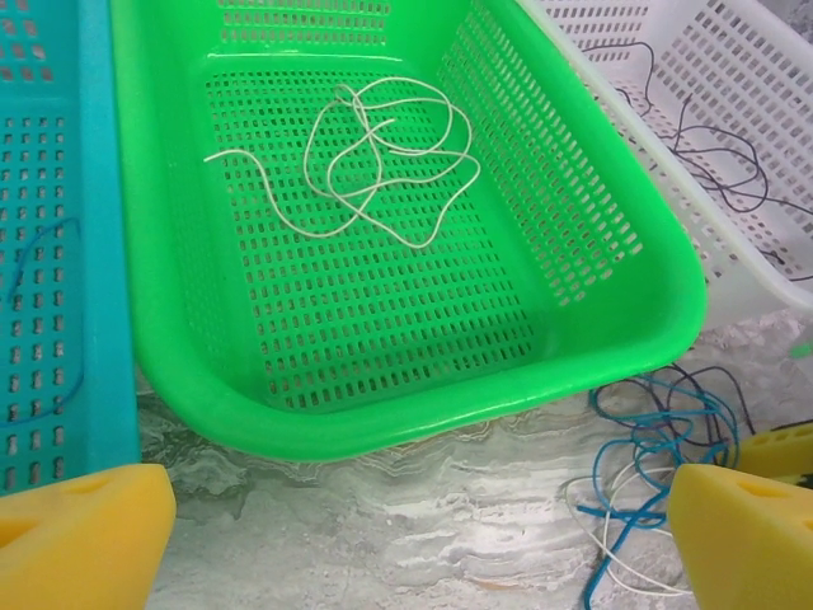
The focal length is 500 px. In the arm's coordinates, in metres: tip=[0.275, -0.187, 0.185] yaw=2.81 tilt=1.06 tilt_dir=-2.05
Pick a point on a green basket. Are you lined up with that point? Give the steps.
Green basket: at (381, 426)
Going straight down, the gripper lands at: (331, 579)
Error right in the image ≈ 0.004 m
Error up in the image ≈ 0.040 m
Image right, in the arm's axes = (cos(yaw), sin(yaw)) = (cos(2.81), sin(2.81)) = (-0.946, 0.326)
Image up, in the arm's axes = (-sin(yaw), cos(yaw)) = (-0.326, -0.946)
Move = error right × image right + error up × image up = 0.004 × (-0.946, 0.326) + 0.040 × (-0.326, -0.946) = (-0.017, -0.037) m
Target = tip + move = (0.275, -0.187) + (-0.017, -0.037) = (0.258, -0.224) m
Length of the move = √((-0.017)² + (-0.037)²) = 0.041 m
Lined up (within 0.02 m)? 0.041 ≥ 0.02, so no
